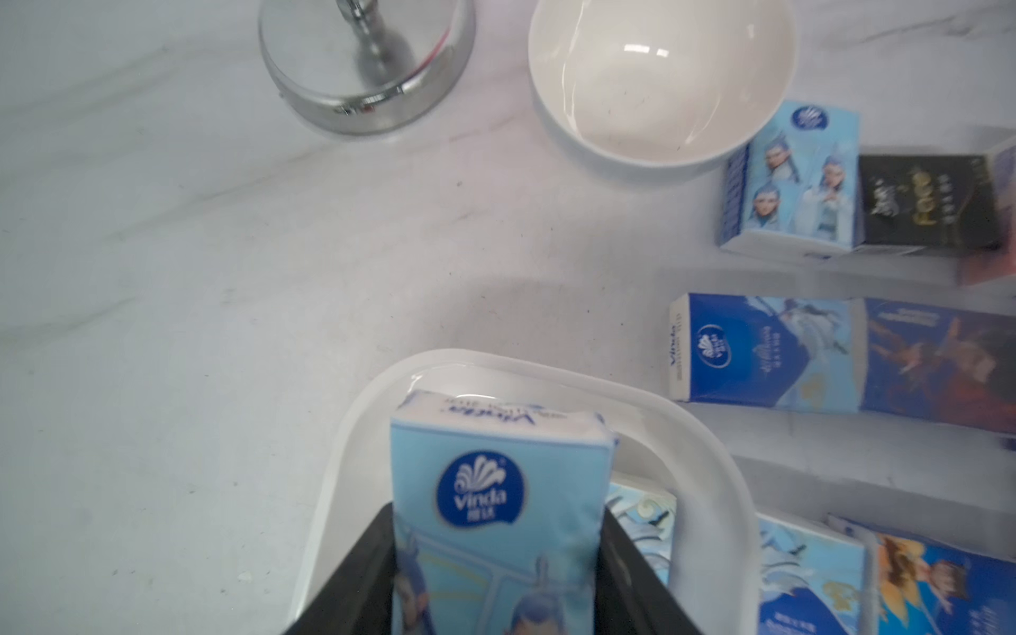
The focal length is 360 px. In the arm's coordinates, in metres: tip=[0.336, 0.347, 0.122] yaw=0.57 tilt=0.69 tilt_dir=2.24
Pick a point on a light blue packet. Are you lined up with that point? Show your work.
Light blue packet: pixel (494, 455)
Going straight down, the gripper lands at: (497, 520)
Gap right in the image ~ 0.002 m
Gap up in the image ~ 0.019 m
Image right, in the arm's axes = (cos(yaw), sin(yaw)) = (cos(0.57), sin(0.57)) = (0.842, 0.540)
Image up, in the arm's axes = (-sin(yaw), cos(yaw)) = (-0.540, 0.842)
Move = gap right * image right + gap up * image up = 0.002 * (0.842, 0.540) + 0.019 * (-0.540, 0.842) = (-0.009, 0.017) m
New position = tip + move = (0.336, 0.347) + (-0.009, 0.017) = (0.327, 0.364) m
Distance to move = sqrt((-0.009)**2 + 0.017**2) = 0.019 m
Lined up (within 0.02 m)? 0.019 < 0.02, so yes
